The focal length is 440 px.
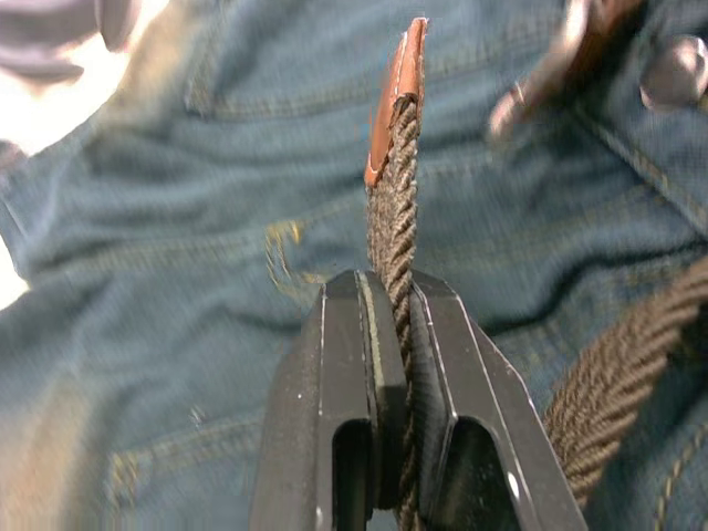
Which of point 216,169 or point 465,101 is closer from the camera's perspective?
point 465,101

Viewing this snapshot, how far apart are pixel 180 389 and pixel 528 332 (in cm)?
12.9

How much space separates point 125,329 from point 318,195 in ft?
0.362

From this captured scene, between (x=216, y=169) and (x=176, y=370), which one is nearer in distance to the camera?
(x=176, y=370)

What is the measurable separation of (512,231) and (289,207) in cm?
9.3

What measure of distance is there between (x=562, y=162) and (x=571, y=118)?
1.6 centimetres

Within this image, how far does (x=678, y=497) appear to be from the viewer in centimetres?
8.5

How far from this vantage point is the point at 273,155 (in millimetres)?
207

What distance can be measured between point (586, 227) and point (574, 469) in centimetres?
7.3

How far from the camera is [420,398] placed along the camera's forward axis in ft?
0.211

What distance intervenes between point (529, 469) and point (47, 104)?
0.560 m

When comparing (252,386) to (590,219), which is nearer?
(590,219)

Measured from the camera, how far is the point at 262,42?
244 mm

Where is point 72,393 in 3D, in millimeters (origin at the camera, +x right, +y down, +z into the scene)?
(-130, 61, 202)

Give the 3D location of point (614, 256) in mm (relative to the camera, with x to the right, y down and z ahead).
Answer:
(71, -2, 116)

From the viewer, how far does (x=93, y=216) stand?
22.6 centimetres

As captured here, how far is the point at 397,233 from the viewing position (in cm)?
7.8

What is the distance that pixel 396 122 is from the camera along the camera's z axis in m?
0.087

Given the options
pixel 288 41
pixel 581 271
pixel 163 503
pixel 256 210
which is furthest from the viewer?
pixel 288 41

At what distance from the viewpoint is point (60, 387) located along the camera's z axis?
213 millimetres

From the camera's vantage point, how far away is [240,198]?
0.659ft

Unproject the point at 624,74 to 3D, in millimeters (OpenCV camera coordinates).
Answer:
(83, -57, 130)

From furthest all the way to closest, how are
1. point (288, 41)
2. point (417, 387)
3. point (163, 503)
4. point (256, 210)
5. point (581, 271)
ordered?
1. point (288, 41)
2. point (256, 210)
3. point (163, 503)
4. point (581, 271)
5. point (417, 387)
